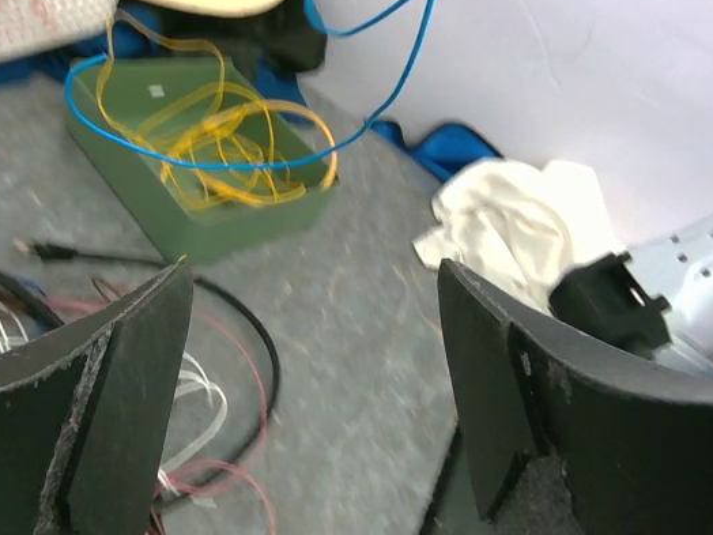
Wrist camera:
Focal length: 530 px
**Which way is the green tray seen at x=142, y=86, left or right of the gripper jaws?**
left

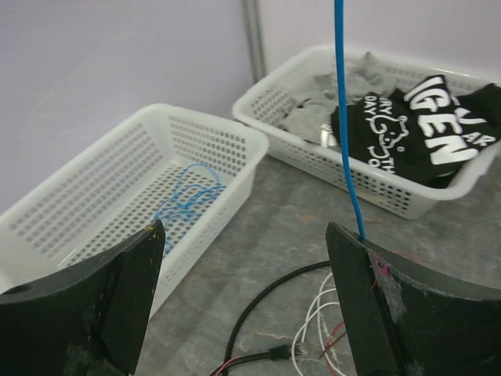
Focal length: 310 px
**Which way is the white basket seen at x=108, y=192, left or right of the gripper jaws?**
left

